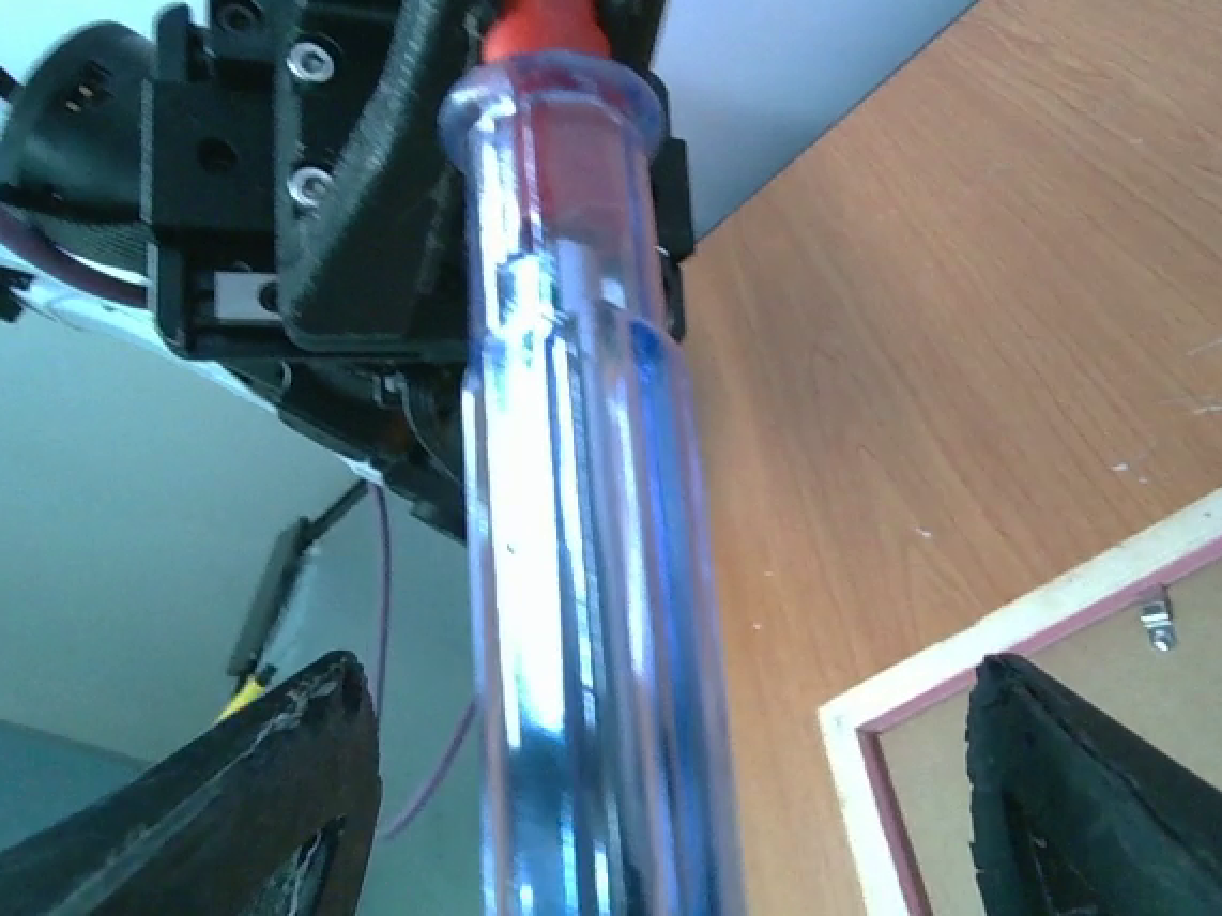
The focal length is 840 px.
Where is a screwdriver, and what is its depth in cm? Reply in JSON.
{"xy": [608, 788], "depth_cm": 7.0}
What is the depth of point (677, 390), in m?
0.086
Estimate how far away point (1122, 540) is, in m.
0.300
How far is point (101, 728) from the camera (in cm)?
121.7
